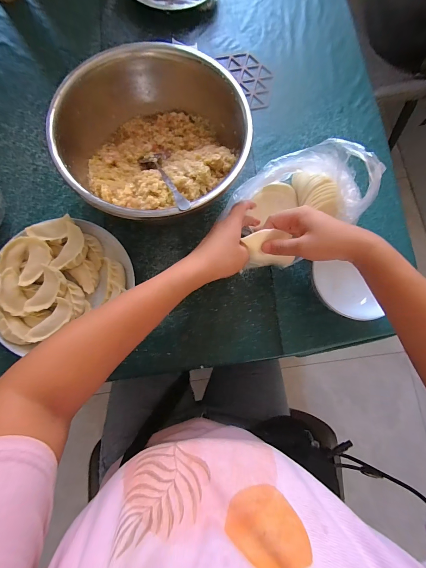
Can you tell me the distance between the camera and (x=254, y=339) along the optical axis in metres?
0.403

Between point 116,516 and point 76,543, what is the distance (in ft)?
0.093

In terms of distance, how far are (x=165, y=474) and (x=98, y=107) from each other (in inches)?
18.70

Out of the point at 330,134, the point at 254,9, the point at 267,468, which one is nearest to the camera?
the point at 267,468

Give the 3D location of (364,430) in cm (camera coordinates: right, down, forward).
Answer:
(60.4, 58.2, 108.7)

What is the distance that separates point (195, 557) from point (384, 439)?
3.800 feet

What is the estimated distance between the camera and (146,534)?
190 millimetres

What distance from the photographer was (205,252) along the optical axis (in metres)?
0.324

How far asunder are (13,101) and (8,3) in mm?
205

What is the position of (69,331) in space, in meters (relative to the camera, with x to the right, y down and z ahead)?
(-0.133, 0.044, 0.254)

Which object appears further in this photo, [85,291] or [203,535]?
[85,291]

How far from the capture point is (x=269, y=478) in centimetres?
23.7

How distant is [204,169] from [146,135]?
0.157m

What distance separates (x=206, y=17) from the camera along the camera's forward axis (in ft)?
1.706

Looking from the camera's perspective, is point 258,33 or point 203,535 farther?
point 258,33

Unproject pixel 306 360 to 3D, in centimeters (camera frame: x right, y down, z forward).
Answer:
(37.7, 31.0, 110.0)

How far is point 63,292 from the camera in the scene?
367mm

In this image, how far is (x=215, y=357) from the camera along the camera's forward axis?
0.399 meters

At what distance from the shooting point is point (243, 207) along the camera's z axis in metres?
0.357

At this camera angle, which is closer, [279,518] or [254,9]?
[279,518]

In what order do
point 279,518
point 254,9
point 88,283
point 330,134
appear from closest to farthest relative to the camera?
point 279,518 < point 88,283 < point 330,134 < point 254,9

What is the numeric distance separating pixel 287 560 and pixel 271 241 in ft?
0.936

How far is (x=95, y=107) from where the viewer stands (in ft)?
1.312
